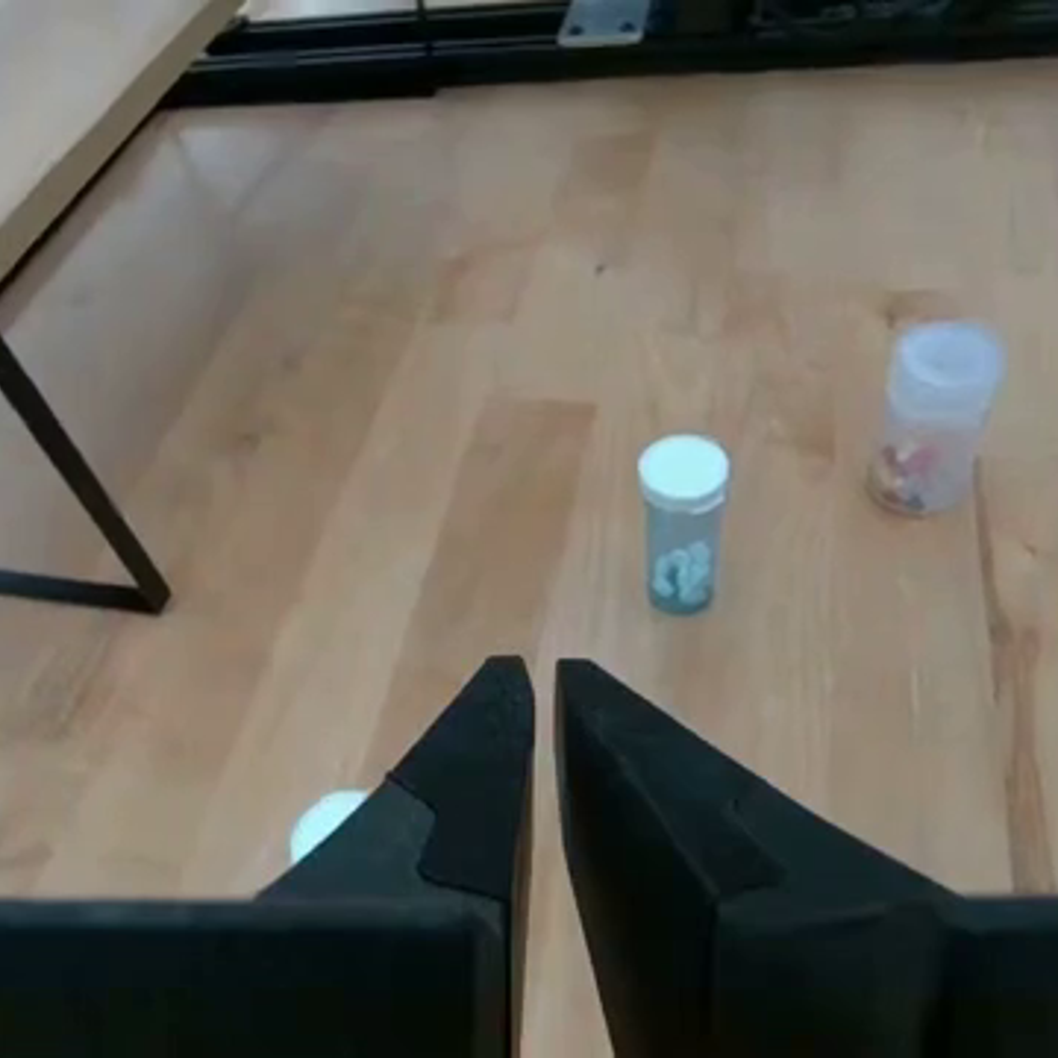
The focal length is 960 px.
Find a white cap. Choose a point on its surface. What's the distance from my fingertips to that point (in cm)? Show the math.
Where the fingertips would meet: pixel (532, 706), depth ≈ 11.0 cm
White cap: pixel (683, 459), depth ≈ 28.3 cm
Forward = object depth - fingertip depth = 28.3 - 11.0 = 17.3 cm
Right of the fingertips ≈ 6.1 cm
Down from the fingertips ≈ -4.3 cm
Total distance = √(forward² + right² + down²) = √(17.3² + 6.1² + (-4.3)²) = 18.8 cm
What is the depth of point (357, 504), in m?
0.381
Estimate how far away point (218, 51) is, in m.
0.648
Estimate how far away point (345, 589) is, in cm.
35.3
